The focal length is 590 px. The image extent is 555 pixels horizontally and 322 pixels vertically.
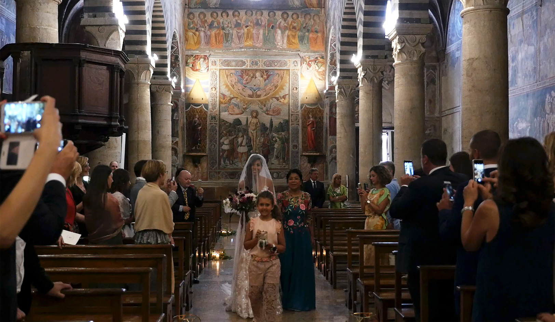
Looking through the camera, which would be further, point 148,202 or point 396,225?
point 396,225

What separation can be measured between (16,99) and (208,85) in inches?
678

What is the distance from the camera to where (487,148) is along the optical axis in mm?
3779

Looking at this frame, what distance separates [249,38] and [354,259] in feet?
59.9

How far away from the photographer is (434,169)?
4.55 meters

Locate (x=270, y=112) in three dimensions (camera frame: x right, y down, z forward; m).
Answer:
(-0.30, -2.00, 24.56)

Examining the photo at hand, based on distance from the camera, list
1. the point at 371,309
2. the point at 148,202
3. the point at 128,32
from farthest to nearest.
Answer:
the point at 128,32 > the point at 371,309 > the point at 148,202

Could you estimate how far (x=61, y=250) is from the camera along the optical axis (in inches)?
204

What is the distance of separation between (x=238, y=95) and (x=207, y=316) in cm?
1855

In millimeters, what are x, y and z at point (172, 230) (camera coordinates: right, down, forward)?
(-1023, 674, 5789)

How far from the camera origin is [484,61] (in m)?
7.35

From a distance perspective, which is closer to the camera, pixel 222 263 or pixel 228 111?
pixel 222 263

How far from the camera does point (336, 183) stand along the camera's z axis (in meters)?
12.0

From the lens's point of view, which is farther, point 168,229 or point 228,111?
point 228,111

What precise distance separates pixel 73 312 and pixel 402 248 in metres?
2.51

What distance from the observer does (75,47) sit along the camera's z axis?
26.1 feet

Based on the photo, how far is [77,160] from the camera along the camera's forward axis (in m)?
6.54

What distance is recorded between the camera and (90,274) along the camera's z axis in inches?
158

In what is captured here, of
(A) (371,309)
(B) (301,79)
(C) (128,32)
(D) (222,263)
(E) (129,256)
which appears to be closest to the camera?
(E) (129,256)

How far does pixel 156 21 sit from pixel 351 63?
6.44 m

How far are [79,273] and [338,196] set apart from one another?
28.3 feet

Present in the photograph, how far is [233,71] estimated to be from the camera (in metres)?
24.6

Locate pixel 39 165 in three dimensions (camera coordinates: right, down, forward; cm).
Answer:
(-76, 1, 189)
